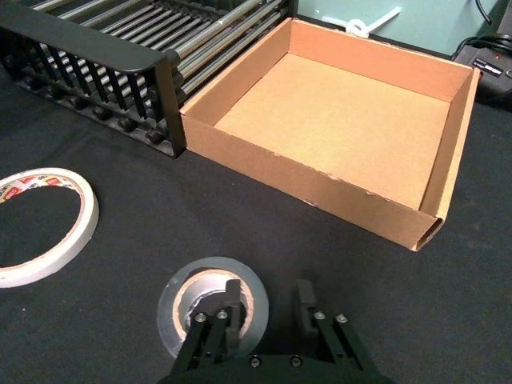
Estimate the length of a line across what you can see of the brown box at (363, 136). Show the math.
True size ≈ 20.1 cm
Edge pixels: (201, 91), (458, 163)
Size in pixels = √((458 - 201)² + (163 - 91)²) = 267 px
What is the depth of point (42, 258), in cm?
19.6
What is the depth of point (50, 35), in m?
0.217
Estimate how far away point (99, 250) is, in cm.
21.3
